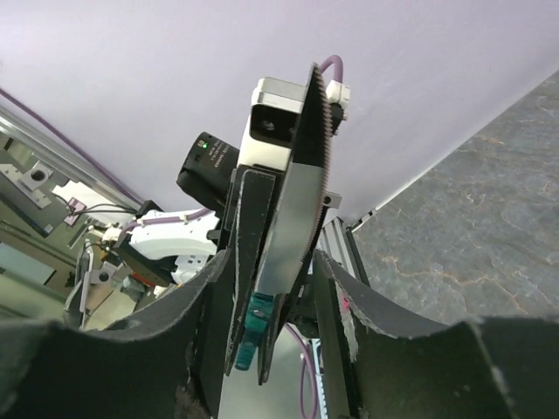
distance from camera to the spot at (117, 83): 66.0cm
distance between the spot at (117, 83) and the spot at (519, 245): 73.5cm
the spot at (353, 244) depth estimate: 73.7cm
